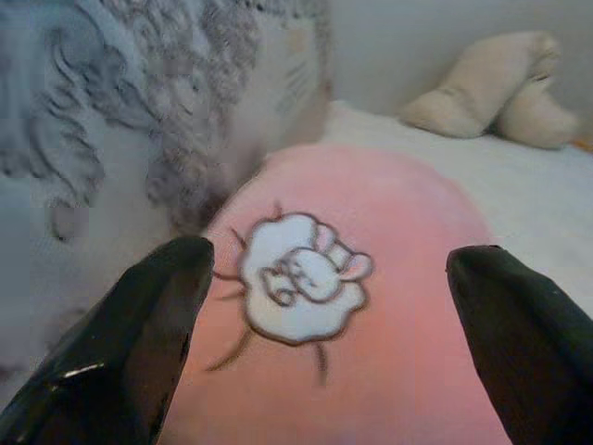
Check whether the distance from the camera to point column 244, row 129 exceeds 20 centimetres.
Yes.
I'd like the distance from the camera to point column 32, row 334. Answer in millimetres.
148 millimetres.
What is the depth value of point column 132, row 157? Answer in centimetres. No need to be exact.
20 centimetres.
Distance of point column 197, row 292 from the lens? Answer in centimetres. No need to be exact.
9 centimetres.
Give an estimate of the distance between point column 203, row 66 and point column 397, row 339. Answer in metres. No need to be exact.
0.23 metres.
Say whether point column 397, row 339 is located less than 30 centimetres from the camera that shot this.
Yes.
